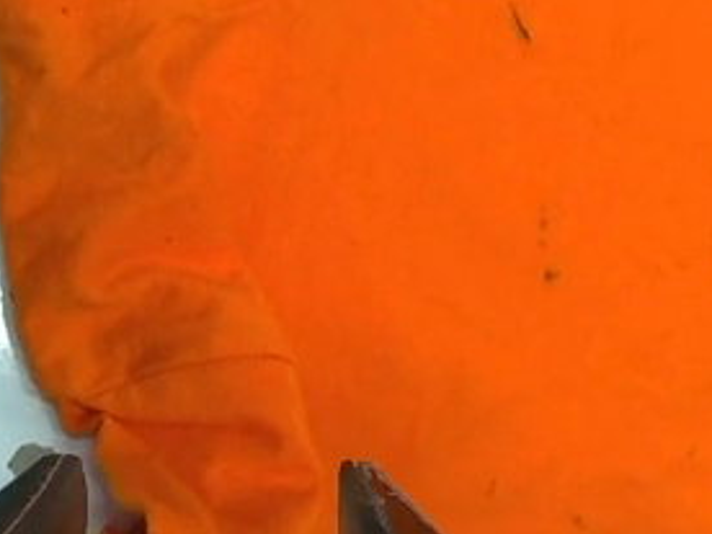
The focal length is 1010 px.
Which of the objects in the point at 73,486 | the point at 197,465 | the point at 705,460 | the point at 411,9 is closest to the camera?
the point at 73,486

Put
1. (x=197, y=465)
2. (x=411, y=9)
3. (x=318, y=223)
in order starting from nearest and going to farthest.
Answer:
(x=197, y=465), (x=318, y=223), (x=411, y=9)

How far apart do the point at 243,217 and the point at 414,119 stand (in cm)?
7.4

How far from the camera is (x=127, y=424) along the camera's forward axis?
25.6 cm

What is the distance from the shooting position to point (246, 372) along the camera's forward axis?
25.9 cm

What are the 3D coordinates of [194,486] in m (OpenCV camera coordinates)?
(-0.040, 0.055, 0.246)

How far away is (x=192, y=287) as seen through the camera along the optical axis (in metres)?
0.267

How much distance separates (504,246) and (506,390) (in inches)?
1.97

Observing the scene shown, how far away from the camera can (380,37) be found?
33.4 cm

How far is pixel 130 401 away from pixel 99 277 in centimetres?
3.3

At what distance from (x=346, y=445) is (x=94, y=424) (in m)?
0.087

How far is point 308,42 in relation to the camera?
31.8cm

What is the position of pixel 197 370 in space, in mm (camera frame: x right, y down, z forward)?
(-41, 27, 257)

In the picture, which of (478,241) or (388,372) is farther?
(478,241)

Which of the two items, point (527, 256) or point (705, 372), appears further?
point (705, 372)

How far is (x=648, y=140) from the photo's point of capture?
0.402 m

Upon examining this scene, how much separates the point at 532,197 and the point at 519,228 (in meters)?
0.013

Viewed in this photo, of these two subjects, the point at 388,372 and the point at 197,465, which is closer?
the point at 197,465

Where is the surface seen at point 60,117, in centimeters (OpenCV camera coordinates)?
(-7.6, -3.8, 25.3)

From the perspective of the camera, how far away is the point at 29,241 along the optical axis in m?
0.256

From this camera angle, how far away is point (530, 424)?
35.7cm

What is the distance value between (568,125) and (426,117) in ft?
0.215

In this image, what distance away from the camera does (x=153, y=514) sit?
0.703ft
